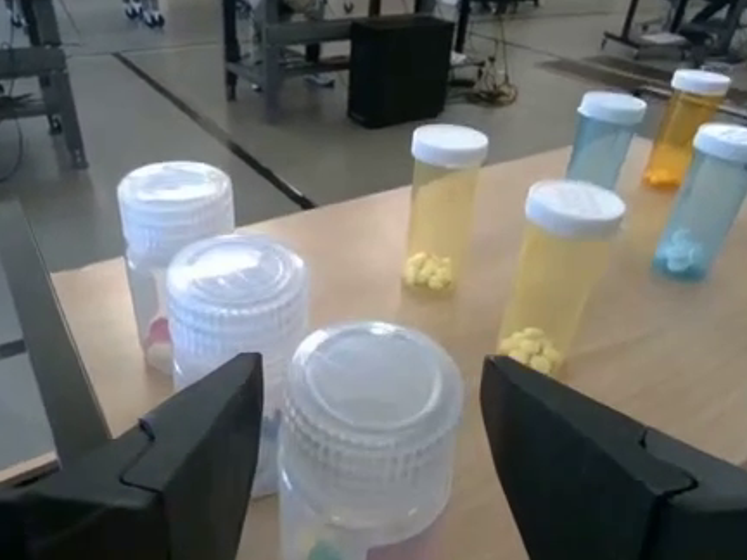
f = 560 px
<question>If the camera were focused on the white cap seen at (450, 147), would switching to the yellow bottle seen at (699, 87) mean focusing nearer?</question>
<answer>no</answer>
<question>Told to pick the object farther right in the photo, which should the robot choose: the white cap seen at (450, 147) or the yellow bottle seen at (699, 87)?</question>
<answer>the yellow bottle</answer>
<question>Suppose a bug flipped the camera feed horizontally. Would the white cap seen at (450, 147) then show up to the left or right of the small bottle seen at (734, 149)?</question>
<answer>right</answer>
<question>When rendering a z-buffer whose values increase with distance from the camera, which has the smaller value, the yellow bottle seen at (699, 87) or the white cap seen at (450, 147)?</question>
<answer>the white cap</answer>
